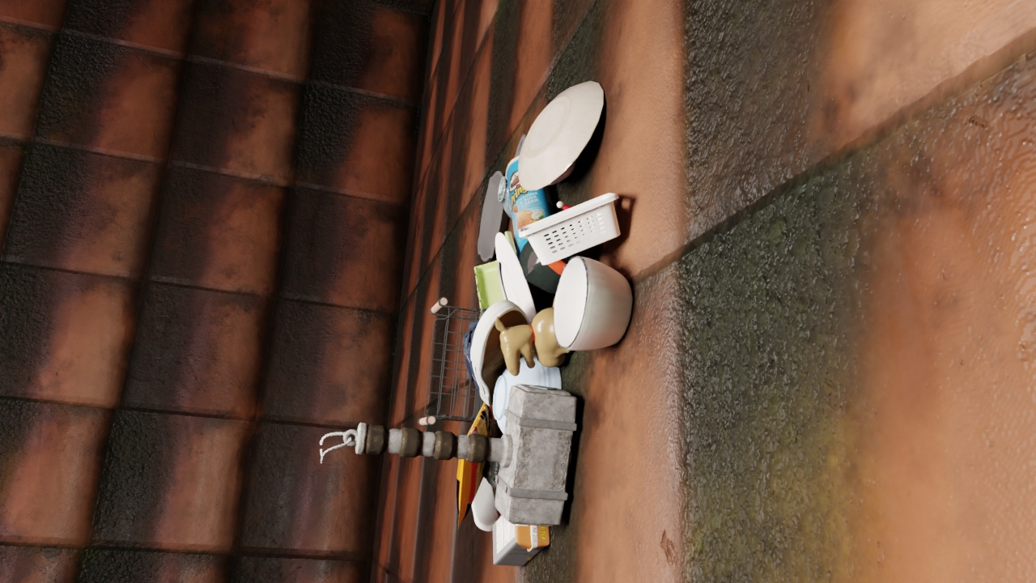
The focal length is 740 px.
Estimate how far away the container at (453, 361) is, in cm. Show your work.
Opposite edges: (445, 297), (431, 424)
True size: about 25.0 cm
Size in the image = sqrt((445 - 431)^2 + (424 - 297)^2) = 128 px
Distance = focal length * true size / size in the image = 740 * 25.0 / 128 = 144.5 cm
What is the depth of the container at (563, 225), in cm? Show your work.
Opposite edges: (520, 236), (619, 196)
True size: about 13.3 cm
Size in the image = sqrt((619 - 520)^2 + (236 - 196)^2) = 107 px
Distance = focal length * true size / size in the image = 740 * 13.3 / 107 = 92.0 cm
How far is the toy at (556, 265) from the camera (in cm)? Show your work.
Opposite edges: (559, 201), (549, 293)
True size: about 12.6 cm
Size in the image = sqrt((559 - 549)^2 + (293 - 201)^2) = 93 px
Distance = focal length * true size / size in the image = 740 * 12.6 / 93 = 100.3 cm
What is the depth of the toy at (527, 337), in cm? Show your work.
Opposite edges: (505, 366), (570, 351)
True size: about 9.3 cm
Size in the image = sqrt((570 - 505)^2 + (366 - 351)^2) = 67 px
Distance = focal length * true size / size in the image = 740 * 9.3 / 67 = 102.7 cm
